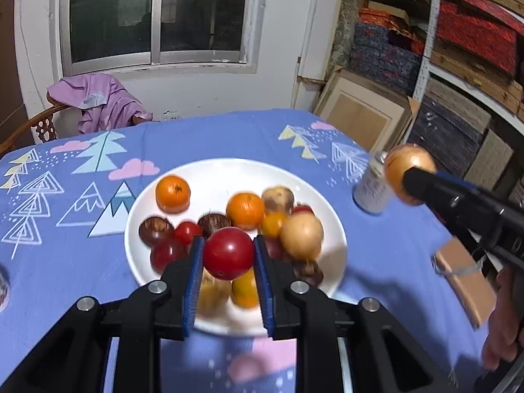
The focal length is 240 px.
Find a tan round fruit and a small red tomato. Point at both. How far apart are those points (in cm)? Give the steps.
Tan round fruit: at (302, 232), depth ≈ 21.9 cm
Small red tomato: at (229, 247), depth ≈ 10.8 cm
Difference across the image ≈ 7.4 cm
Depth difference = 21.9 − 10.8 = 11.1 cm
Distance = √(difference across the image² + depth difference²) = √(7.4² + 11.1²) = 13.3 cm
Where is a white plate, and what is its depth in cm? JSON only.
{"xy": [214, 180], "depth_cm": 34.7}
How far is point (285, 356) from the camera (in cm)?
17.5
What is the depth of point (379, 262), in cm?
26.5
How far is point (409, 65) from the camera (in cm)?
88.5
